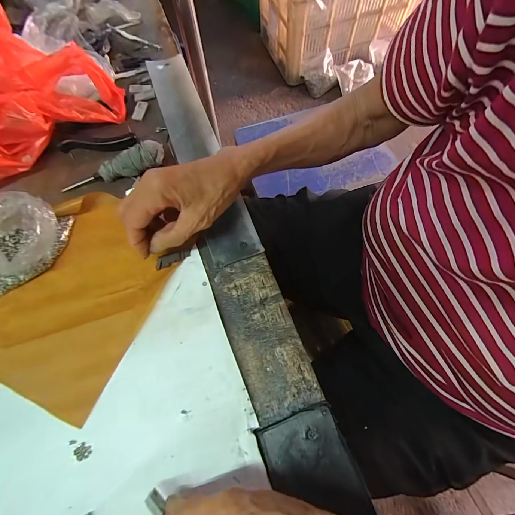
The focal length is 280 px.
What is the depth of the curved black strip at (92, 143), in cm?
34.0
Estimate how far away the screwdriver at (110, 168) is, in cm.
31.6
